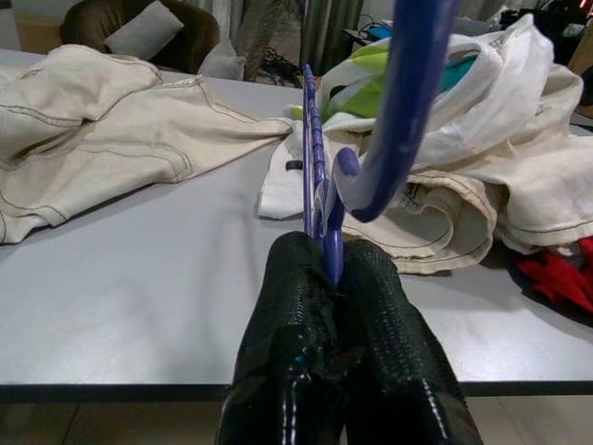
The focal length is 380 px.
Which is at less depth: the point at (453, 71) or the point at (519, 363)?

The point at (519, 363) is the nearer one.

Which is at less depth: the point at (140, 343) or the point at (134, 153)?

The point at (140, 343) is the nearer one.

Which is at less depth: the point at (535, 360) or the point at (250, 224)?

The point at (535, 360) is the nearer one.

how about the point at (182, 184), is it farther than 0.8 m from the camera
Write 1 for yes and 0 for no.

0

